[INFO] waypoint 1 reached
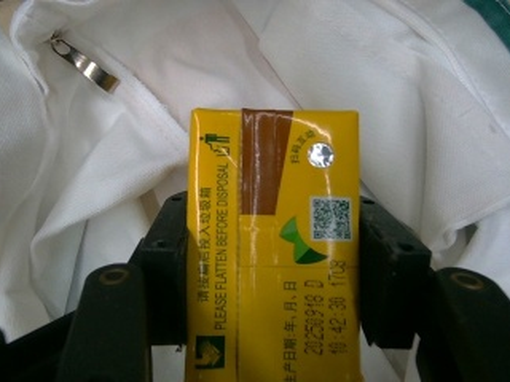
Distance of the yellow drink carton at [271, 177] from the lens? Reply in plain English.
The yellow drink carton at [271, 177] lies at roughly 7.1 cm from the camera.
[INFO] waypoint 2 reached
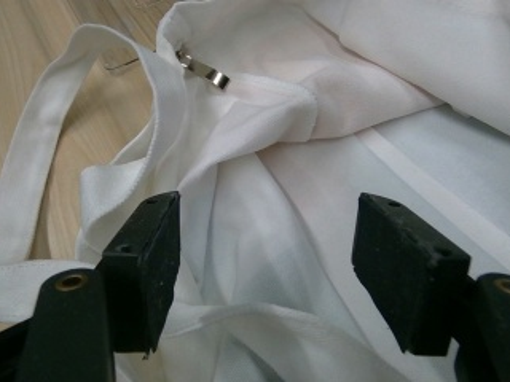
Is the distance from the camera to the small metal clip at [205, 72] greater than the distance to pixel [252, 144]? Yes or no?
yes
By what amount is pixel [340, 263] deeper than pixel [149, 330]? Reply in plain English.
From the viewpoint, pixel [340, 263] is farther than pixel [149, 330] by approximately 9.8 cm.
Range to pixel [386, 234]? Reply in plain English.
The photo places pixel [386, 234] at a depth of 8.5 cm.
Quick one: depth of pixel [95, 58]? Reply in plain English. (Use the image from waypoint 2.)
The distance from the camera to pixel [95, 58] is 21.4 cm.
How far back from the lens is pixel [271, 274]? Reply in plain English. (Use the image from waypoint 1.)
The estimated depth of pixel [271, 274] from the camera is 6.6 cm.
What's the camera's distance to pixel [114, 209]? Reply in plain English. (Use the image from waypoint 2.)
Pixel [114, 209] sits 12.6 cm from the camera.
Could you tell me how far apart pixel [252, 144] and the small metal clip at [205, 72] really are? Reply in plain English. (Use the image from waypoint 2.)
The real-world distance between pixel [252, 144] and the small metal clip at [205, 72] is approximately 6.8 cm.
